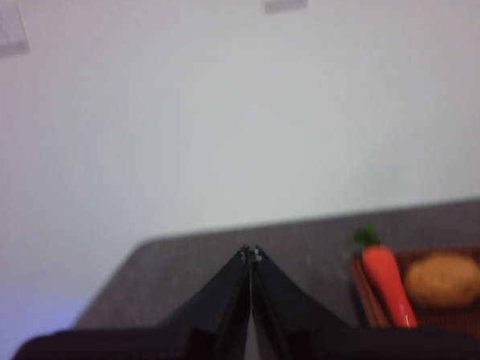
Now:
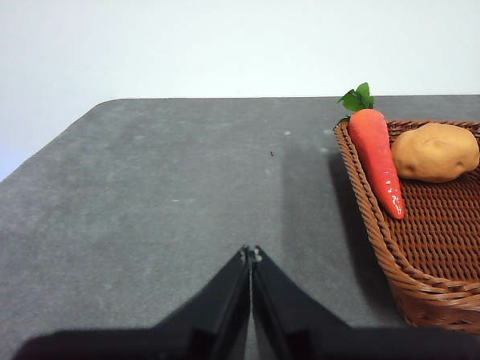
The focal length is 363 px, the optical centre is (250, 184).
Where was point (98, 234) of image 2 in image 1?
out of view
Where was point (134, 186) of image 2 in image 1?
hidden
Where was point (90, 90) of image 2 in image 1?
[129, 232]
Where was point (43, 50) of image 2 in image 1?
[89, 203]
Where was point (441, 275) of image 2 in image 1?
out of view
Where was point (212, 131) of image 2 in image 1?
hidden
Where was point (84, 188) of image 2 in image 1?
hidden
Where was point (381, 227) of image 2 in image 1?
out of view
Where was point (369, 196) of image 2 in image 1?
hidden
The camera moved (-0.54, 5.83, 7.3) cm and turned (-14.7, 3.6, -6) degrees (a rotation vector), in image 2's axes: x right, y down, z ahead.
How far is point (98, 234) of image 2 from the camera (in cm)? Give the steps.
Same point in image 1: out of view, so can't triangulate
Depth ≈ 35.4 cm
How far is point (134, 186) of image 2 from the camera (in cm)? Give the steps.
Same point in image 1: hidden, so can't triangulate
Depth ≈ 43.6 cm
